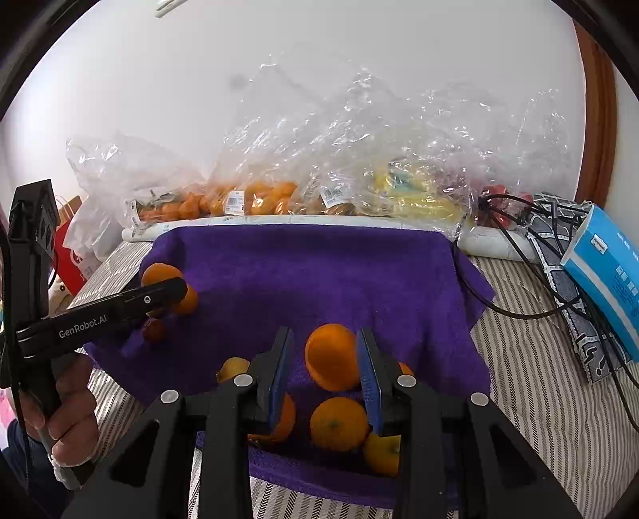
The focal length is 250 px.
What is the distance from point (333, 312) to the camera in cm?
19.9

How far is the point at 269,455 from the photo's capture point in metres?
0.093

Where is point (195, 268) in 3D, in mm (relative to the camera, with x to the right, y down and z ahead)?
(-156, -4, 271)

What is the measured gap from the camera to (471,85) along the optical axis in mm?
217

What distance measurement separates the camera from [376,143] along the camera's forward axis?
0.903 ft

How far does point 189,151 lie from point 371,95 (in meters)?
0.338

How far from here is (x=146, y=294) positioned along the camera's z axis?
13.7 centimetres

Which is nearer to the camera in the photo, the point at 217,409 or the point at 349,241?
the point at 217,409

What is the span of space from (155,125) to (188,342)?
18.89 inches

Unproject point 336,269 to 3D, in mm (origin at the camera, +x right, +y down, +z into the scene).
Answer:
(11, -2, 236)

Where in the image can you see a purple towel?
(320, 272)

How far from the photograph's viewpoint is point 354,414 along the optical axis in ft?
0.362

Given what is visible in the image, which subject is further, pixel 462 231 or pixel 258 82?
pixel 258 82

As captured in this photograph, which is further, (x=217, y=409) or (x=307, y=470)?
(x=307, y=470)

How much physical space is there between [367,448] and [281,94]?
0.390 meters

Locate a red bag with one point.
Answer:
[72, 256]

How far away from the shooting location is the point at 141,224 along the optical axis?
340mm

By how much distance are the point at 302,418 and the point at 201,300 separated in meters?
0.159

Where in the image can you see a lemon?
(234, 367)

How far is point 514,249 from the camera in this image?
203 millimetres

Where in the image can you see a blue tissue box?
(607, 272)
